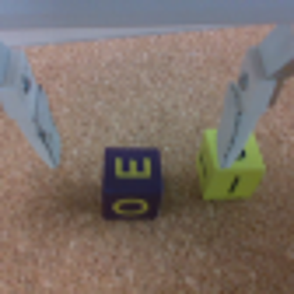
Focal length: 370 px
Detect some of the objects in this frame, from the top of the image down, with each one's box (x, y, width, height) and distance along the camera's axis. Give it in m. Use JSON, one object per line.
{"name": "yellow-green letter cube", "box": [196, 130, 70, 70], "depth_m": 0.232}
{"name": "purple letter cube", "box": [102, 147, 62, 73], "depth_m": 0.219}

